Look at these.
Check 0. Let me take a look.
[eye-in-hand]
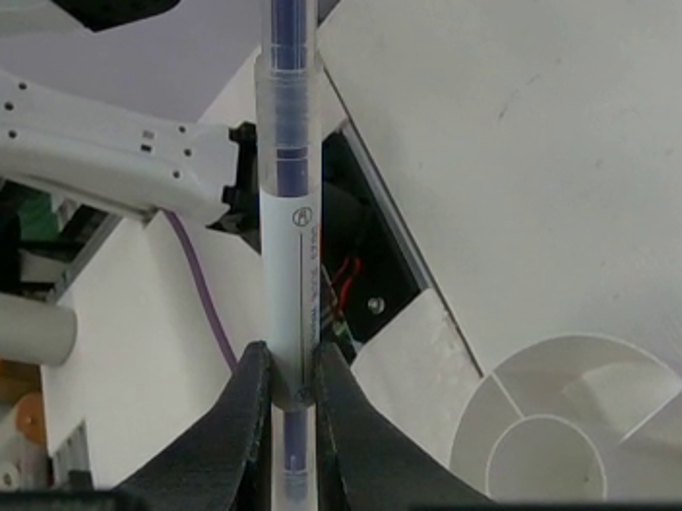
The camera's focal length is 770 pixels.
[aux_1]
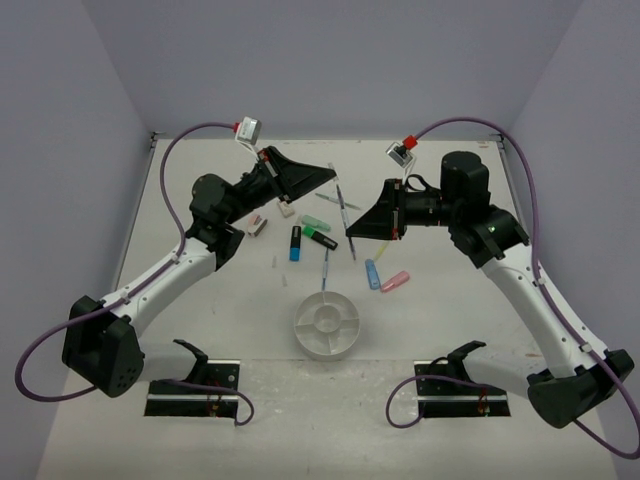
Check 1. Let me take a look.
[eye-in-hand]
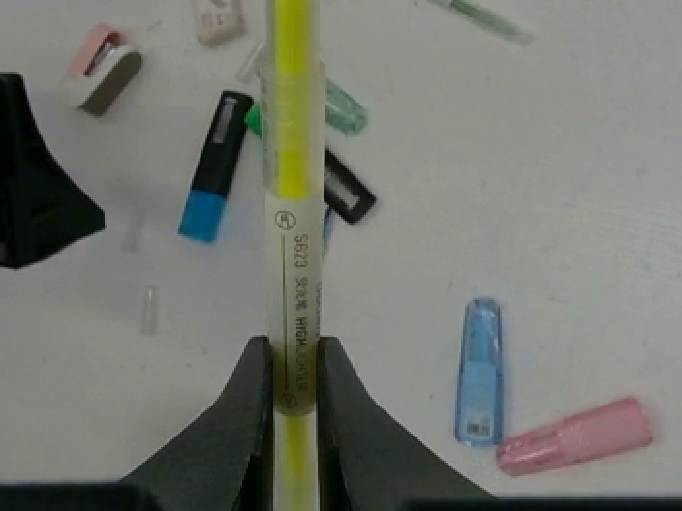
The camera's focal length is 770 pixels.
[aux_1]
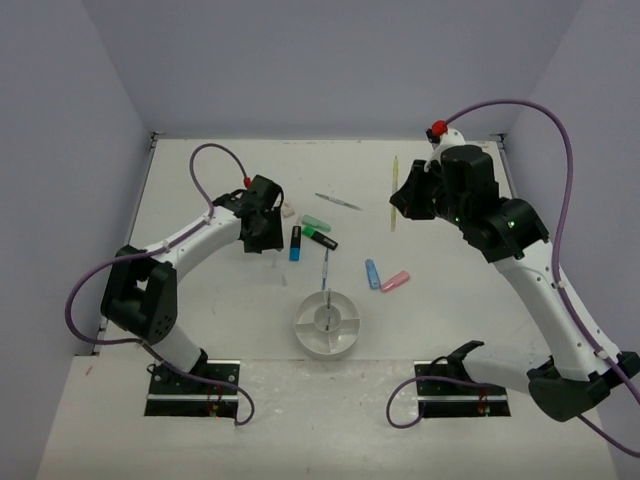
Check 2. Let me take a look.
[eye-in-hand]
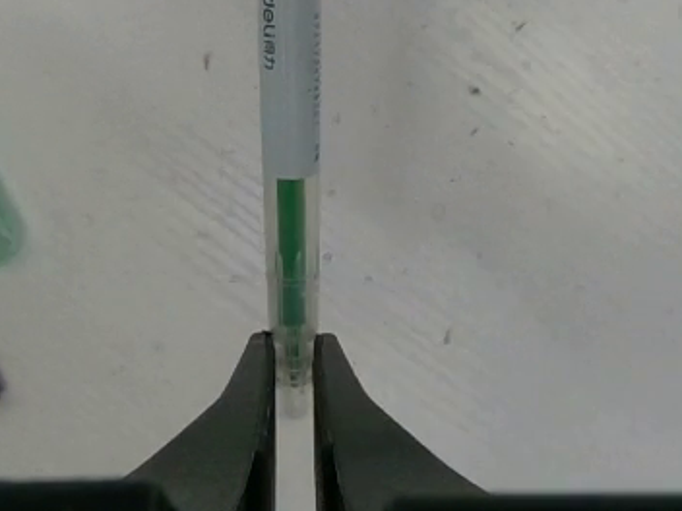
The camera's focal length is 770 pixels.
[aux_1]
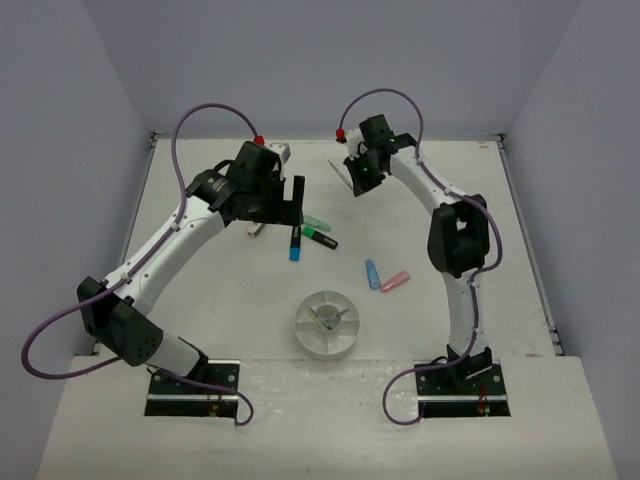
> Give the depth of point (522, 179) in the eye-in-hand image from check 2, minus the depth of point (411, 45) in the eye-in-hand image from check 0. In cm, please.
-45.9
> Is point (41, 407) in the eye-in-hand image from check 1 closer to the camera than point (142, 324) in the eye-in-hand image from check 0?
Yes
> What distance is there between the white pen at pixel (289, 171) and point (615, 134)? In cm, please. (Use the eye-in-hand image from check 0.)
44.1
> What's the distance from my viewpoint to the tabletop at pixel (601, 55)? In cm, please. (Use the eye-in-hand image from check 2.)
20.3
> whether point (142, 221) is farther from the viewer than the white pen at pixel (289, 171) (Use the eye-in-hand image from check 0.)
Yes
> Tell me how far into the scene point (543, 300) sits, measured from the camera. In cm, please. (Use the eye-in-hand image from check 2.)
22.8
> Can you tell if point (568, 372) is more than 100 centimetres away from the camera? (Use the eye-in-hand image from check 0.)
No
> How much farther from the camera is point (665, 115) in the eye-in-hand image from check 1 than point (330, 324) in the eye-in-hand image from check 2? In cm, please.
21.1
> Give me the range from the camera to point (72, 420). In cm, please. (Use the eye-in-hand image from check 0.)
94.5
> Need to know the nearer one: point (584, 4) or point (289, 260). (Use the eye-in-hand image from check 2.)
point (289, 260)
